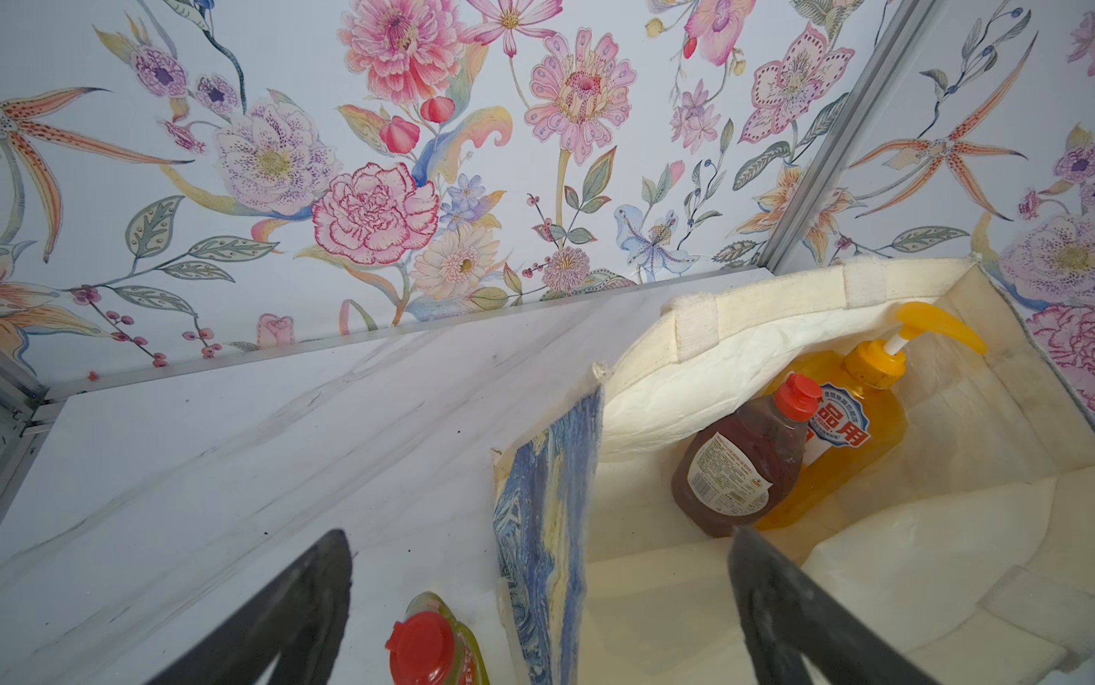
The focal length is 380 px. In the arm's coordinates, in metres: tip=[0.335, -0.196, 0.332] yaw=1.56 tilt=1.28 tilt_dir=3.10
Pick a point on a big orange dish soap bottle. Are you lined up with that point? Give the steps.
Big orange dish soap bottle: at (857, 424)
Spot straight below the gripper: below the image
Error right in the image ≈ 0.258 m
Error up in the image ≈ 0.137 m
Image right, in the arm's axes = (cos(yaw), sin(yaw)) = (cos(1.56), sin(1.56)) = (0.011, 1.000)
Image up, in the arm's axes = (-sin(yaw), cos(yaw)) = (-1.000, 0.011)
Move = error right × image right + error up × image up = 0.258 × (0.011, 1.000) + 0.137 × (-1.000, 0.011) = (-0.134, 0.260) m
Goal = tip + move = (0.335, -0.196) + (-0.134, 0.260) = (0.201, 0.064) m
Distance to move = √((-0.134)² + 0.260²) = 0.292 m
Lined up (within 0.02 m)? 0.292 ≥ 0.02, so no
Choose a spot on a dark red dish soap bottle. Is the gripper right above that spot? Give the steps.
Dark red dish soap bottle: at (735, 476)
Spot straight below the gripper: below the image
Error right in the image ≈ 0.198 m
Error up in the image ≈ 0.135 m
Image right, in the arm's axes = (cos(yaw), sin(yaw)) = (cos(1.56), sin(1.56)) = (0.011, 1.000)
Image up, in the arm's axes = (-sin(yaw), cos(yaw)) = (-1.000, 0.011)
Move = error right × image right + error up × image up = 0.198 × (0.011, 1.000) + 0.135 × (-1.000, 0.011) = (-0.133, 0.199) m
Goal = tip + move = (0.335, -0.196) + (-0.133, 0.199) = (0.202, 0.003) m
Distance to move = √((-0.133)² + 0.199²) = 0.239 m
Lined up (within 0.02 m)? 0.239 ≥ 0.02, so no
